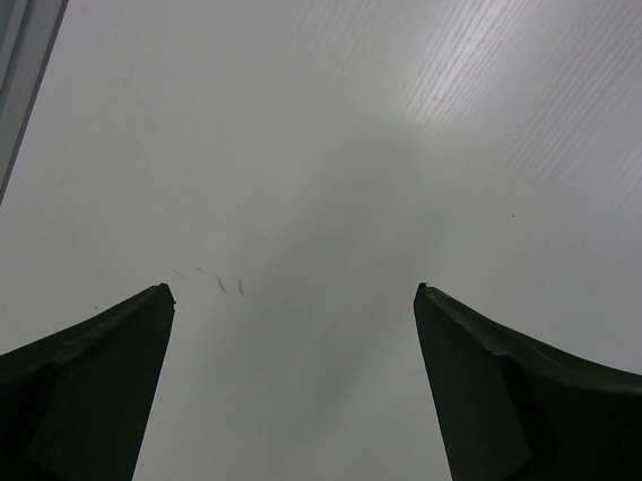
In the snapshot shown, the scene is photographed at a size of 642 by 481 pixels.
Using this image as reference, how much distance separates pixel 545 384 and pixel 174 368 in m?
0.382

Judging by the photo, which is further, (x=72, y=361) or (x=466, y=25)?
(x=466, y=25)

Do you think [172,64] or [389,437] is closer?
[172,64]

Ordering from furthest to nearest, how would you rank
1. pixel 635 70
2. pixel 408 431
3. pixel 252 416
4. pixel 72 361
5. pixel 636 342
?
pixel 252 416 > pixel 408 431 > pixel 636 342 > pixel 635 70 > pixel 72 361

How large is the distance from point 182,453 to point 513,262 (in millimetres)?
345

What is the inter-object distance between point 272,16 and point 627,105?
24.7 cm

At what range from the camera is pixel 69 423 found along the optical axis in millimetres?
85

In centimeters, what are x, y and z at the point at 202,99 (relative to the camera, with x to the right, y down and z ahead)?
(-9.1, -10.8, 33.8)

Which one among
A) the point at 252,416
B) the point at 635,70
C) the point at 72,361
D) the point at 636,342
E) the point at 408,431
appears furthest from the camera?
the point at 252,416

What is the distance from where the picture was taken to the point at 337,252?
13.65 inches

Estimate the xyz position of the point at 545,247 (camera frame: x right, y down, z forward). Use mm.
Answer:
(161, 5, 319)

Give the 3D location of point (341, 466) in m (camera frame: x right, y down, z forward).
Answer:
(0.018, 0.201, 0.390)

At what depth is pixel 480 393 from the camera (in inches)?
3.69

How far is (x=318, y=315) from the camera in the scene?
36.2 centimetres

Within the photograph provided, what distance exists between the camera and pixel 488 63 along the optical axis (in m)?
0.298

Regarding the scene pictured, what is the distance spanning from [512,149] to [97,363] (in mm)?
293

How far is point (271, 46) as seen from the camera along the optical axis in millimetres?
320

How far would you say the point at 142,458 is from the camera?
1.409 feet

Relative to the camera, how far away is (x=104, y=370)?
0.100 metres

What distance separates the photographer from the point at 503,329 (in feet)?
0.335

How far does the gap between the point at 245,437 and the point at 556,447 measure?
15.02 inches

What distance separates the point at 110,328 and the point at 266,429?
12.91 inches
